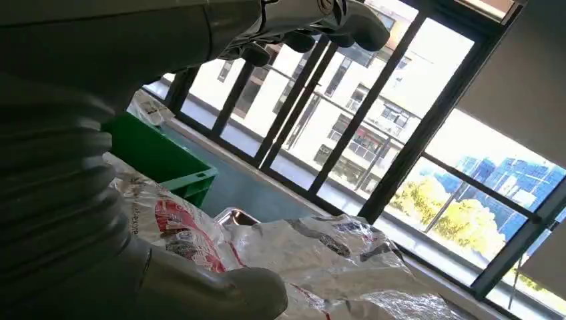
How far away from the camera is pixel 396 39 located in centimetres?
262.0

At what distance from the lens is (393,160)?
9.141 feet

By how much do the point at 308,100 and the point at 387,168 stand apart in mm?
1041

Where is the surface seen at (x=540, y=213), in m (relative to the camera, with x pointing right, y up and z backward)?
(2.175, -0.450, -2.429)

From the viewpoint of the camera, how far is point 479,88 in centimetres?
246.3

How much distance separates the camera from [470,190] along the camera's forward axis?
2.624 meters

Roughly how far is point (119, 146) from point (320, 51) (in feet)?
8.592

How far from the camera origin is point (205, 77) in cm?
311.8

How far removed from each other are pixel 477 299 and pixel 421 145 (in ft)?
5.075

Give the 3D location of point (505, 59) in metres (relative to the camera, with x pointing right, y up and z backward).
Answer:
(1.837, 0.861, -2.384)

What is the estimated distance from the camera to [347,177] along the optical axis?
2.926 metres

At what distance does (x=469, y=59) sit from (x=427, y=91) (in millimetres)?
415

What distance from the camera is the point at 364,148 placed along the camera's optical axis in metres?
2.844

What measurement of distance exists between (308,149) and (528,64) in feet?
6.634

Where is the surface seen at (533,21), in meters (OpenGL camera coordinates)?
(1.996, 1.138, -2.299)

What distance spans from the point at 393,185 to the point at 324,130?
0.869m

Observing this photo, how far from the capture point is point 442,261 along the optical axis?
2.770 metres

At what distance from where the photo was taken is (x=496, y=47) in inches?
93.84
